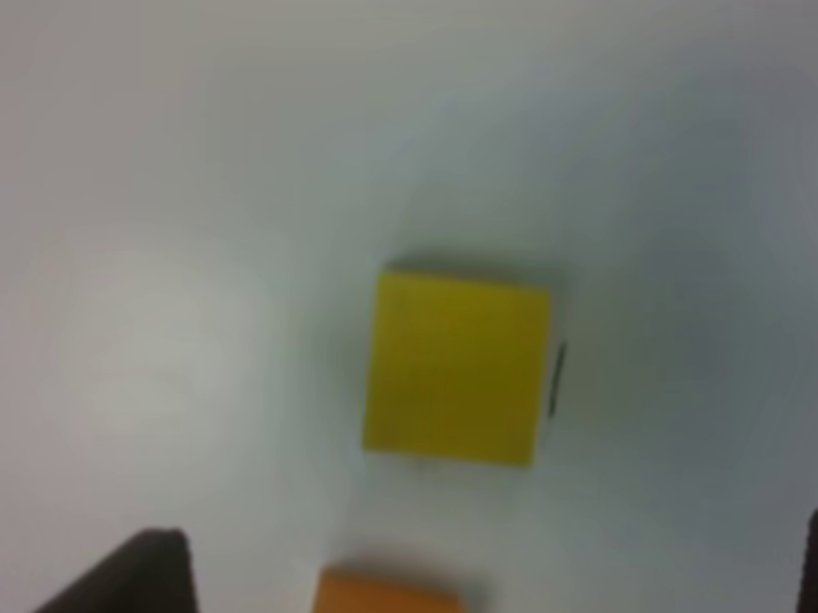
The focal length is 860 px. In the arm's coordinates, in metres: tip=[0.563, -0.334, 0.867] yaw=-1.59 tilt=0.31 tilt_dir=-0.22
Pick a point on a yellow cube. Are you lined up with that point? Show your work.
Yellow cube: at (458, 369)
Where the gripper would land: (453, 455)
Offset right in the image: about 0.002 m
Offset up in the image: about 0.020 m
Image right, in the arm's axes = (cos(yaw), sin(yaw)) = (cos(-1.59), sin(-1.59)) = (-0.019, -1.000)
Image up, in the arm's axes = (-sin(yaw), cos(yaw)) = (1.000, -0.019)
Move = offset right * image right + offset up * image up = 0.002 * (-0.019, -1.000) + 0.020 * (1.000, -0.019) = (0.020, -0.002) m
New position = tip + move = (0.563, -0.334) + (0.020, -0.002) = (0.583, -0.336) m
Distance to move = sqrt(0.020^2 + (-0.002)^2) = 0.02010 m
Lined up (within 0.02 m)? 0.02010 >= 0.02, so no
